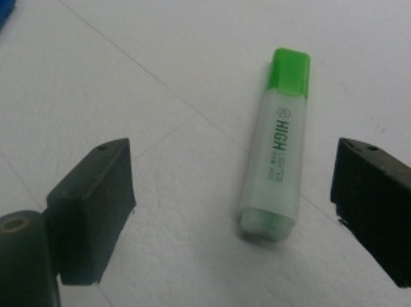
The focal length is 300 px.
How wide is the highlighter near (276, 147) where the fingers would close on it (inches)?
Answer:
1.0
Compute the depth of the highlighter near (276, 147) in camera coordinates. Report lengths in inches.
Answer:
5.7
